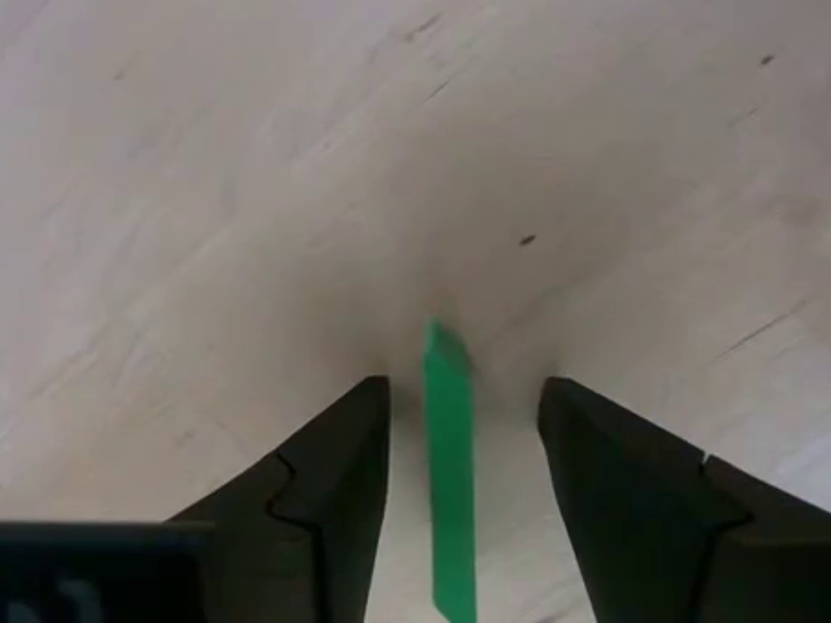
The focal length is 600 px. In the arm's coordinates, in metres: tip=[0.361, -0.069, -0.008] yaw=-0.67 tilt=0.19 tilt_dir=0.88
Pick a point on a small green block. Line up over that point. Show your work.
Small green block: pixel (449, 480)
Where the gripper would land: (453, 402)
Error right in the picture ≈ -0.001 m
Error up in the picture ≈ -0.013 m
Picture right, in the arm's axes = (cos(yaw), sin(yaw)) = (cos(-0.67), sin(-0.67)) = (0.784, -0.621)
Picture up, in the arm's axes = (-sin(yaw), cos(yaw)) = (0.621, 0.784)
Move = error right × picture right + error up × picture up = -0.001 × (0.784, -0.621) + (-0.013) × (0.621, 0.784) = (-0.009, -0.010) m
New position = tip + move = (0.361, -0.069) + (-0.009, -0.010) = (0.352, -0.079) m
Distance to move = √((-0.009)² + (-0.010)²) = 0.013 m
Lined up before the move (within 0.02 m)? 0.013 < 0.02, so yes
